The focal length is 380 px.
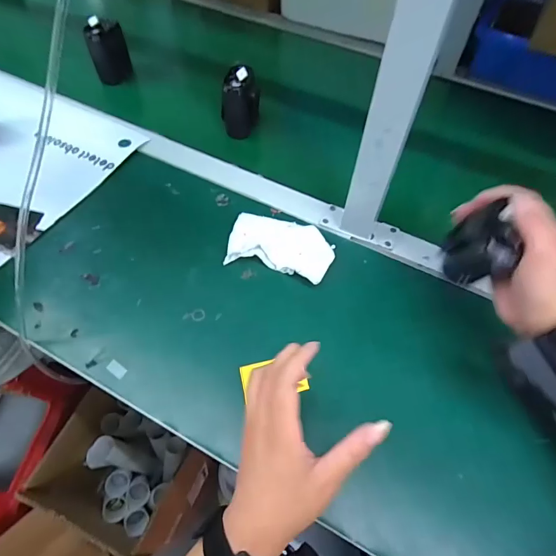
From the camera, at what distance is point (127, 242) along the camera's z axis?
0.475m

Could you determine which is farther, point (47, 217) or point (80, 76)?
point (80, 76)

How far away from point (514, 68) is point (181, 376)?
71.4cm

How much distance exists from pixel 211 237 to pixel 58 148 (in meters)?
0.286

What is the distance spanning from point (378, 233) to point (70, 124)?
0.491 meters

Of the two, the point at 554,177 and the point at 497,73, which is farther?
the point at 497,73

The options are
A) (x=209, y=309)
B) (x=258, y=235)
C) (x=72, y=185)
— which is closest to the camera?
(x=209, y=309)

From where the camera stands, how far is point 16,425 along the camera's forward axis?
1.105m

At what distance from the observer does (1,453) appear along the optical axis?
106.8 cm

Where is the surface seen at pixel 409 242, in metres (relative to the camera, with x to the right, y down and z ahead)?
(0.166, -0.046, 0.478)

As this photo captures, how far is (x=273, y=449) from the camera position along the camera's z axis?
0.860 ft

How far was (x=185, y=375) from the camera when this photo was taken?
14.95 inches

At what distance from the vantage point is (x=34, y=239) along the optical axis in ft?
1.526

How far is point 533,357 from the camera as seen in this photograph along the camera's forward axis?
1.008 ft

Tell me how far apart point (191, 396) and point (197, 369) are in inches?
1.12

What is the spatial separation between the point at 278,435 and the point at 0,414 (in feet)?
3.803

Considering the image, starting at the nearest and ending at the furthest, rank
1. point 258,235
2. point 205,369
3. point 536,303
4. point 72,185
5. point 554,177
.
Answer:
point 536,303 → point 205,369 → point 258,235 → point 72,185 → point 554,177

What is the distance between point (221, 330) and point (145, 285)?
0.367ft

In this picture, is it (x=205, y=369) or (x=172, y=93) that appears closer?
(x=205, y=369)

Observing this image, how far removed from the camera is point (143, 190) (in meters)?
0.518

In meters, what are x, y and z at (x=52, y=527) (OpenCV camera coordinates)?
(-0.501, 0.555, 0.837)

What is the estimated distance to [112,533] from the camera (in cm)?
75.1

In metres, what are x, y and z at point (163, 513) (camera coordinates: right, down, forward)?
(-0.197, 0.406, 0.648)
